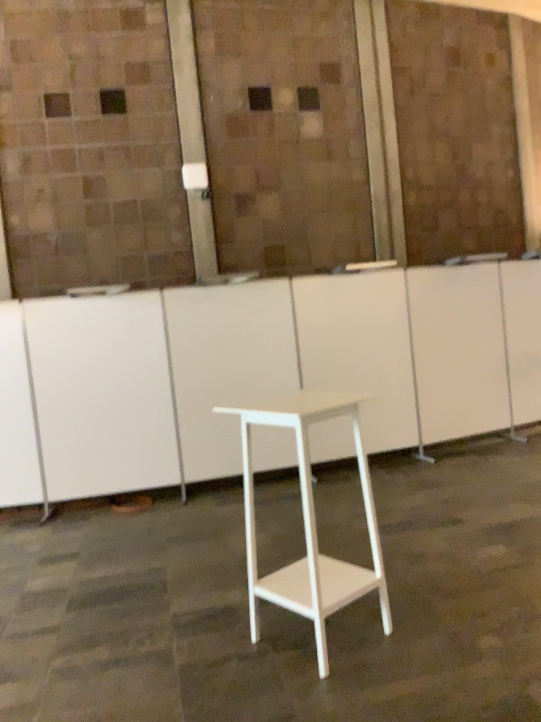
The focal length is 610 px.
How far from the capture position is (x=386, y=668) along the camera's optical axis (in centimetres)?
268

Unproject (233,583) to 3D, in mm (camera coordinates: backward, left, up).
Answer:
(-3711, 217, -1412)

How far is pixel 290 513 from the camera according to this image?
4871 mm

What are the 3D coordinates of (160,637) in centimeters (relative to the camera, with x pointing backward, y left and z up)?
(-314, 56, -147)

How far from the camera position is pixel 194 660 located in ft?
9.48

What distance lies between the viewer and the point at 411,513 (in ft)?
15.0

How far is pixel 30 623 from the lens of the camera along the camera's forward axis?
3443 mm

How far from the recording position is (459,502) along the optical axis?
4746 mm

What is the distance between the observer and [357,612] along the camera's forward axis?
125 inches

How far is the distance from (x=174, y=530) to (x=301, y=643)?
203cm

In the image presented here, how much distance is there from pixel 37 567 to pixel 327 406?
106 inches

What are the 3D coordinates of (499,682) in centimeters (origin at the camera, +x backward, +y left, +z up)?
(-250, -95, -136)

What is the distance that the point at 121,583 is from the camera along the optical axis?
3.86 m

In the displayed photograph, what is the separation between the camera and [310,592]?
2.86 m

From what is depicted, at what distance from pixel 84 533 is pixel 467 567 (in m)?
3.00
